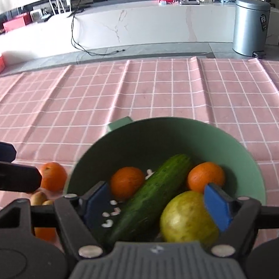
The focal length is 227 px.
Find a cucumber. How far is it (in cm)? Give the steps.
Pixel: (152, 195)
Endpoints: (138, 190), (162, 211)
Size in the image = √((162 − 138)² + (211 − 190)²) = 32 px
Real size ≈ 3.5 cm
Depth = focal length × real size ÷ size in the image = 227 × 3.5 ÷ 32 = 24.8 cm
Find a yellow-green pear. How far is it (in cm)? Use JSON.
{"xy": [185, 219], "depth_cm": 20.1}
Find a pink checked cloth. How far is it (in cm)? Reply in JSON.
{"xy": [191, 86], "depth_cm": 47.3}
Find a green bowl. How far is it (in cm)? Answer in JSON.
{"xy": [170, 128], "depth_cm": 28.1}
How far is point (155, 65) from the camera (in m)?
0.552
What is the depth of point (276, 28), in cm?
150.7
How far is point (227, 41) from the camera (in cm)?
164.8
